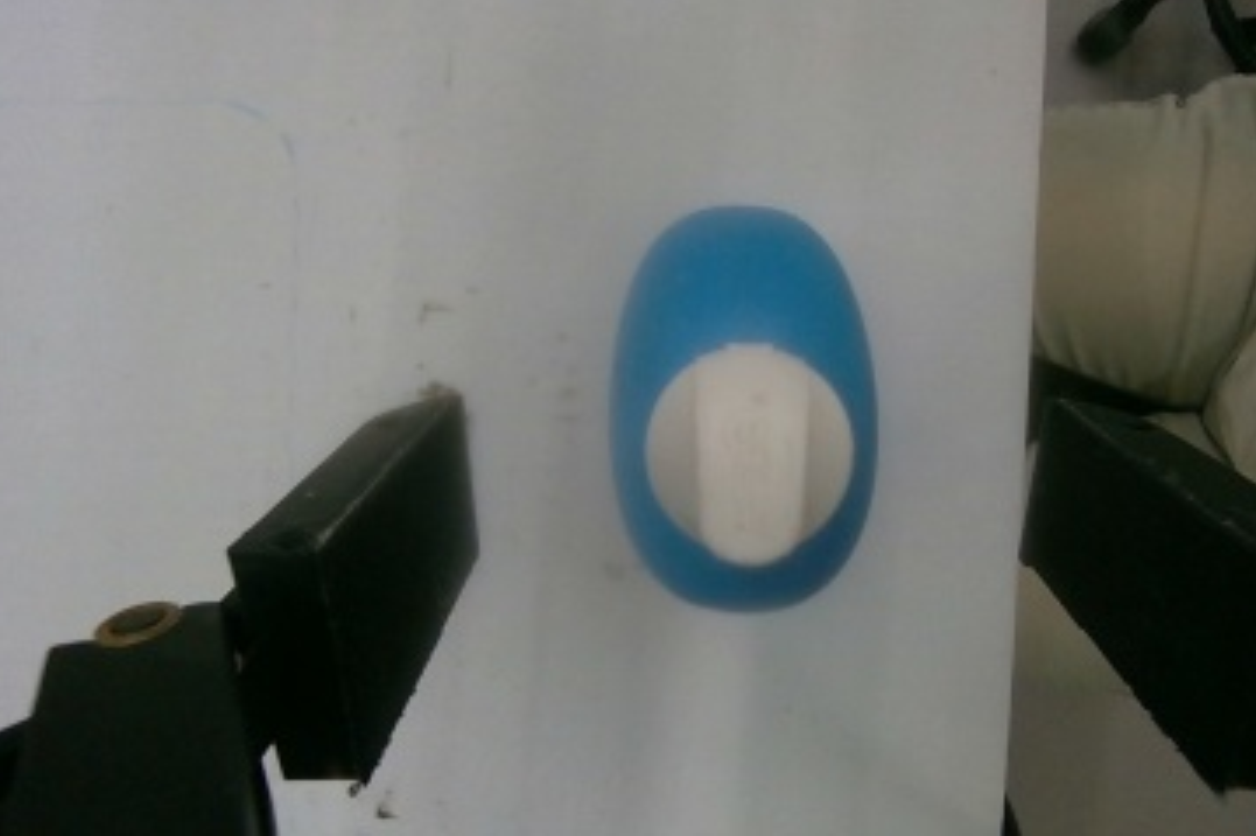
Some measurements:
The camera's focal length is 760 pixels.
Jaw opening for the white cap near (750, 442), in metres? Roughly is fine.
0.03 m

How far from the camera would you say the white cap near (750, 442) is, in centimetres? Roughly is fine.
11 cm

